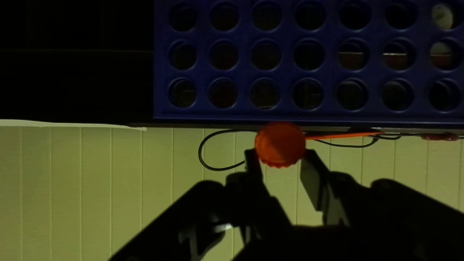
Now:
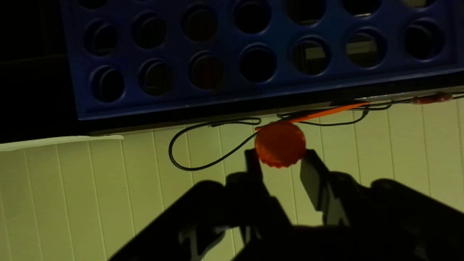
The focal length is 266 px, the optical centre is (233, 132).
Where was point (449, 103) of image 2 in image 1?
[454, 142]
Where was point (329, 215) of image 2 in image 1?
on the gripper
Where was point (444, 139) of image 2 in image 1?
[444, 174]
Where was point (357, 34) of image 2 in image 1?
[391, 83]
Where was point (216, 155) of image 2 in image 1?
[229, 158]
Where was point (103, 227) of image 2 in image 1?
[112, 211]
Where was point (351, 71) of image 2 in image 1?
[382, 112]
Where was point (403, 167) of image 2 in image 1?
hidden
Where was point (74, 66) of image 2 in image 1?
[157, 75]
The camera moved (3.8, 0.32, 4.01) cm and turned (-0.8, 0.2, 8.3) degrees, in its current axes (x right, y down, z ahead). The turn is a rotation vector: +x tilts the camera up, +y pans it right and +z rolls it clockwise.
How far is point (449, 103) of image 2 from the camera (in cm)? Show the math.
Same point in image 1: (454, 142)
Lens distortion: small
With the camera's turn undone = (454, 142) rotated by (0.8, -0.2, -8.3) degrees = (451, 106)
Shift in y = 106 - 103 = 3 px, too small to triangulate
Depth by eye ≈ 62.4 cm
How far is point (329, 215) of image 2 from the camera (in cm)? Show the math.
Same point in image 1: it moves with the camera, so can't triangulate
Depth by eye ≈ 12.6 cm
